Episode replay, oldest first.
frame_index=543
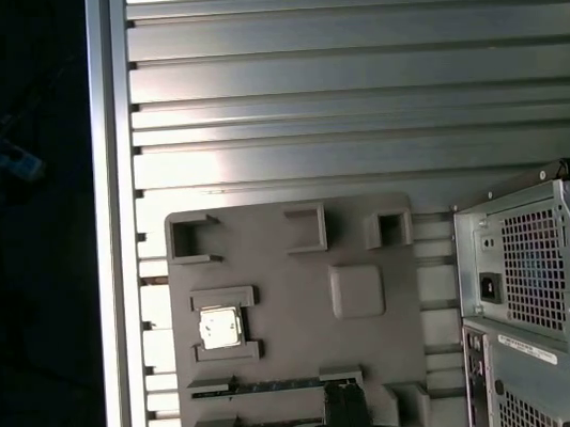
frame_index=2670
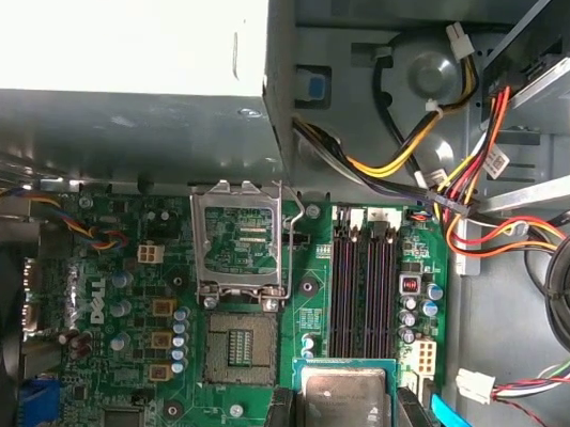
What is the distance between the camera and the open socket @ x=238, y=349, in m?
about 0.242 m
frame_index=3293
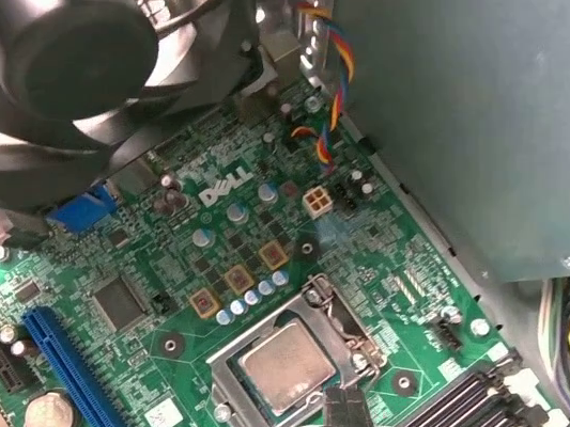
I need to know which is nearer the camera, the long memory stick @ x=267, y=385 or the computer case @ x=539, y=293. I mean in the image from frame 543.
the computer case
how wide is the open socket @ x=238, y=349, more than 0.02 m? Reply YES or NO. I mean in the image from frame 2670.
YES
